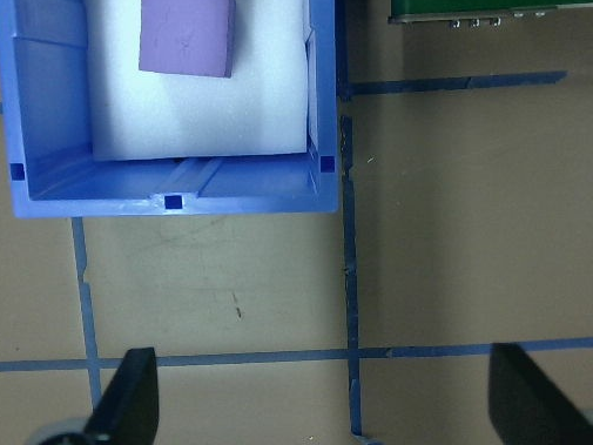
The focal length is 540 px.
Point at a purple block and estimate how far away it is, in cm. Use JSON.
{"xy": [186, 15], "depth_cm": 36.5}
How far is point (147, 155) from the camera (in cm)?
43.7
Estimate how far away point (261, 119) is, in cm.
43.0
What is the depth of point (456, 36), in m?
0.449
